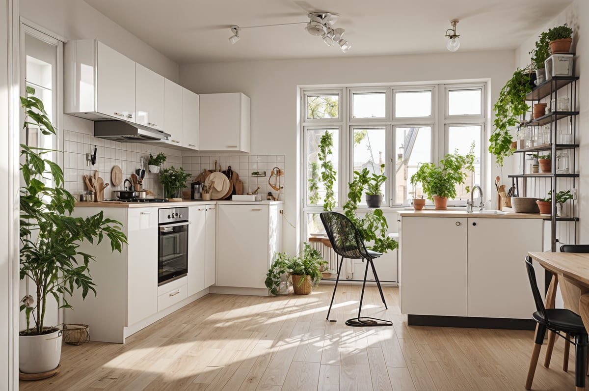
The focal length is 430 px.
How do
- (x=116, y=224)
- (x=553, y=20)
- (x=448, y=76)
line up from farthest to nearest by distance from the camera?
(x=448, y=76) > (x=553, y=20) > (x=116, y=224)

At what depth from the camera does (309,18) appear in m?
3.73

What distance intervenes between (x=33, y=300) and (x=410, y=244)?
2618 millimetres

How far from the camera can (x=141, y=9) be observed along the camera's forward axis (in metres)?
3.54

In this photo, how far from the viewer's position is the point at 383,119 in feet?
16.6

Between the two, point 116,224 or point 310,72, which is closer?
point 116,224

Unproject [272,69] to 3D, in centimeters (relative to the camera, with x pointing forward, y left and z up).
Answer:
(499, 26, 145)

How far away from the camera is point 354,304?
13.6 ft

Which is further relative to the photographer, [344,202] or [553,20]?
[344,202]

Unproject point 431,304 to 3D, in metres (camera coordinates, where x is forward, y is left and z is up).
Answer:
(3.43, -1.08, -0.86)

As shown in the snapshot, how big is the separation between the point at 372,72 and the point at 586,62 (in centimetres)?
213

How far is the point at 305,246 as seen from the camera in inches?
199

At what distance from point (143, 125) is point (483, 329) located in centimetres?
327

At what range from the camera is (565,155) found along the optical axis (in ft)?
11.0

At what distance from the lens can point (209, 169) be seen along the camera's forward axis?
201 inches

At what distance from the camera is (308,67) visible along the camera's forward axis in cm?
493

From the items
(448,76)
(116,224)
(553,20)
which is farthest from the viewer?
(448,76)

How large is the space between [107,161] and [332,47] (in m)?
2.48

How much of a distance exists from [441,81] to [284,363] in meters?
3.48

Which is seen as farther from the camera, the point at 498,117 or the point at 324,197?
the point at 324,197

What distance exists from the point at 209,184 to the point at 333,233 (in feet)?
6.10

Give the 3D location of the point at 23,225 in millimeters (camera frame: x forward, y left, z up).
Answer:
(2494, 1558, -174)

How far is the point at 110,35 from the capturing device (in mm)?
3773
